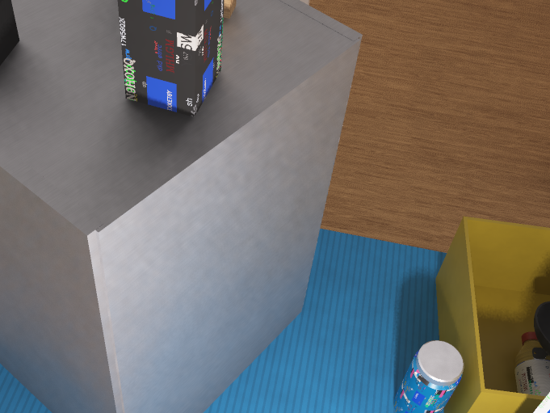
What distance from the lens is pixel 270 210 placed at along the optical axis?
0.840 metres

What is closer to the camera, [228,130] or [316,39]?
[228,130]

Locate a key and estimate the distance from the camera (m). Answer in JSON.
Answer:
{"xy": [539, 353], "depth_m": 1.092}

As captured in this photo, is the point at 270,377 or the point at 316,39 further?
the point at 270,377

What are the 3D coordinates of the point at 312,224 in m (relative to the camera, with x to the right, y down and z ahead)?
(0.052, 0.024, 0.989)

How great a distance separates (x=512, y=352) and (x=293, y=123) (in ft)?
2.097

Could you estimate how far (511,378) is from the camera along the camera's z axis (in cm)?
113.6

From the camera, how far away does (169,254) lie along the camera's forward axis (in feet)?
2.281

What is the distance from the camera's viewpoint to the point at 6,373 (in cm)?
107.1

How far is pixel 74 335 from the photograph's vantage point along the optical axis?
74.8cm

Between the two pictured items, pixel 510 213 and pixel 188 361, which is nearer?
pixel 188 361

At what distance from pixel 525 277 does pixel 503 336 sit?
0.363ft

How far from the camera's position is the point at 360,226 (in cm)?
248.2

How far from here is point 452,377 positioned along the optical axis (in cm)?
96.5

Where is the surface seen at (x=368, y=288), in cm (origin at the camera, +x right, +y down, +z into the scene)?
(16.0, 13.9, 122.9)

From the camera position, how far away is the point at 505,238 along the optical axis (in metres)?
1.148

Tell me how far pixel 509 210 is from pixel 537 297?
4.636 feet

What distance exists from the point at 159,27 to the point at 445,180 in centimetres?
218.4

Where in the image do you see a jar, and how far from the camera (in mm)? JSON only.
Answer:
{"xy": [429, 384], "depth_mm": 974}
